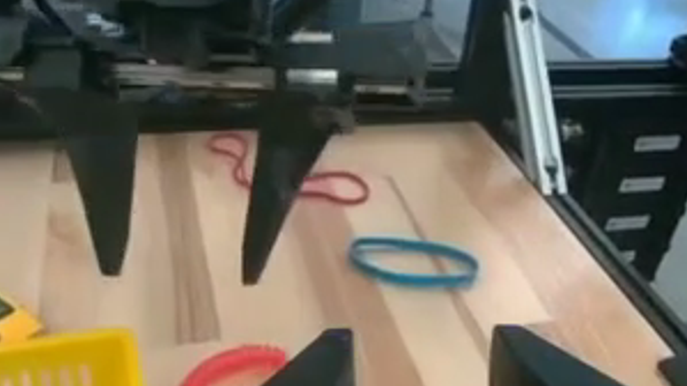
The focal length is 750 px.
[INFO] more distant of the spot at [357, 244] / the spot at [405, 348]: the spot at [357, 244]
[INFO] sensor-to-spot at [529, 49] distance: 53.9 cm
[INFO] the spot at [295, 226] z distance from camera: 45.6 cm
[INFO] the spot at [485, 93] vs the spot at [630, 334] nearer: the spot at [630, 334]
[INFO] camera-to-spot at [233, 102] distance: 54.2 cm
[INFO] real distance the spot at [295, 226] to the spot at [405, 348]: 11.8 cm
